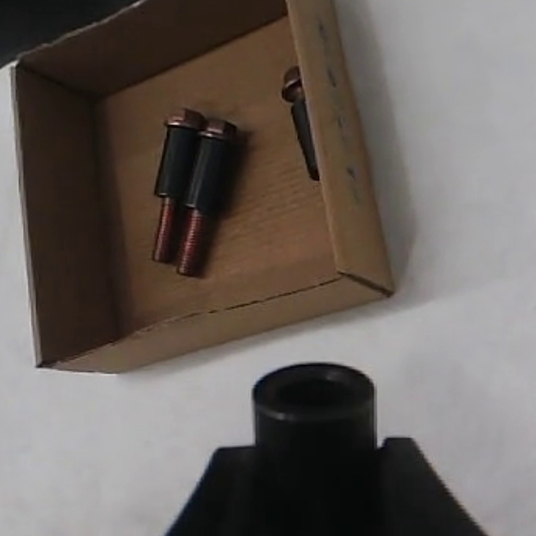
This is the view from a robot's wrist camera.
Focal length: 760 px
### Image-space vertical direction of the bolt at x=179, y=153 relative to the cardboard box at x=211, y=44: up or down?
down

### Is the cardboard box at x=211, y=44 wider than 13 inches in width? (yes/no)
no

